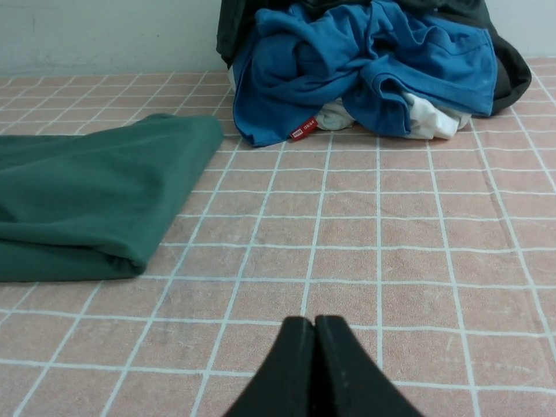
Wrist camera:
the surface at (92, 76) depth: 30.7 inches
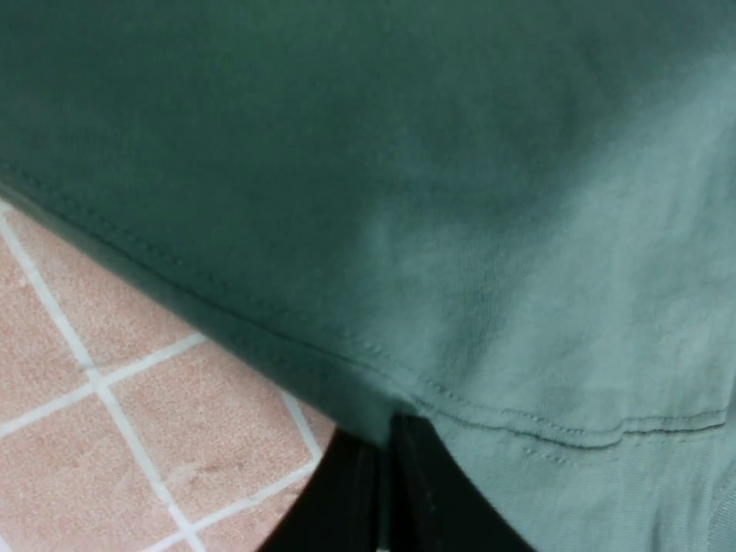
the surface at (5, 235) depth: 6.6 inches
